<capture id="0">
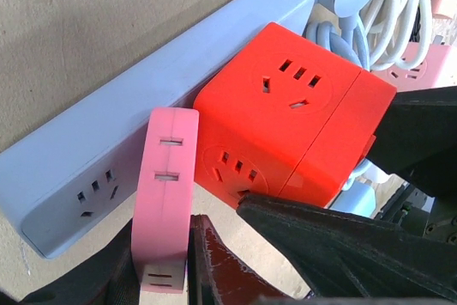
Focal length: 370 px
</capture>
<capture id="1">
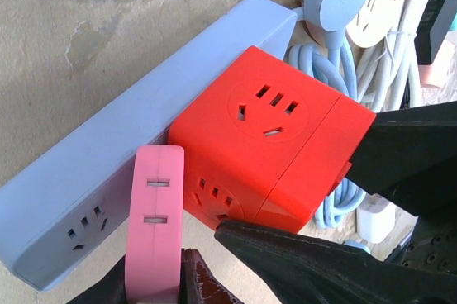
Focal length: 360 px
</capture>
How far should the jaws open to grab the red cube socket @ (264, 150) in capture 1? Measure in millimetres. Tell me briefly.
Something like 59 mm.
